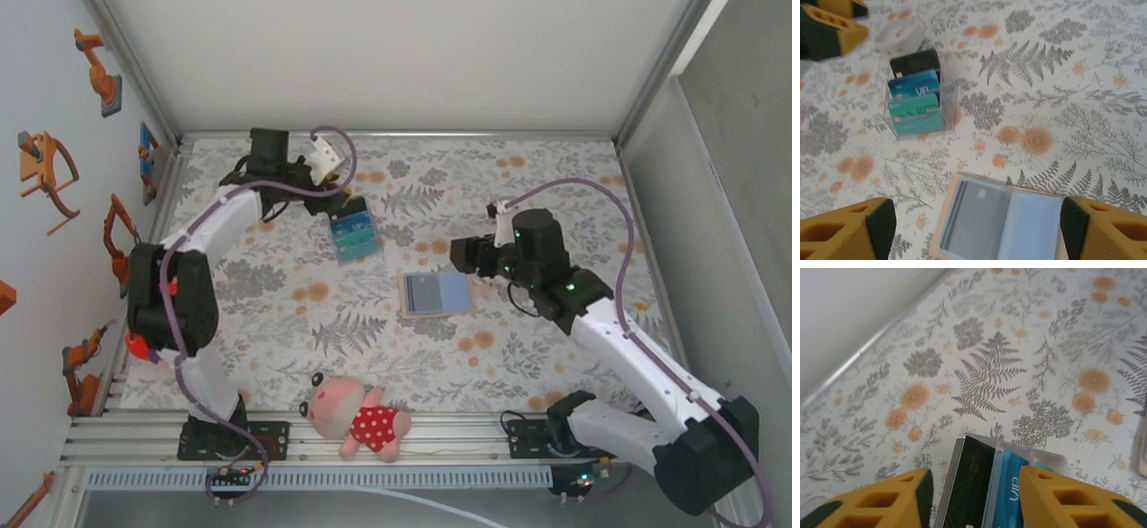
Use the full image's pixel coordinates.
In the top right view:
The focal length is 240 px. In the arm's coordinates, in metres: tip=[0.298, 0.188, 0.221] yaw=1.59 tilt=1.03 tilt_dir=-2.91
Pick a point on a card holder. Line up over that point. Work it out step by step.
Card holder: pixel (1036, 234)
Where the gripper would land: (1040, 242)
Error right in the image ≈ -0.003 m
Error up in the image ≈ 0.008 m
Image right, in the arm's axes = (cos(yaw), sin(yaw)) = (cos(1.59), sin(1.59)) = (-0.019, 1.000)
Image up, in the arm's axes = (-sin(yaw), cos(yaw)) = (-1.000, -0.019)
Move = error right × image right + error up × image up = -0.003 × (-0.019, 1.000) + 0.008 × (-1.000, -0.019) = (-0.008, -0.003) m
Target = tip + move = (0.298, 0.188) + (-0.008, -0.003) = (0.290, 0.185) m
Length of the move = √((-0.008)² + (-0.003)²) = 0.009 m
Lined up to begin with (within 0.02 m)? 0.009 < 0.02, so yes
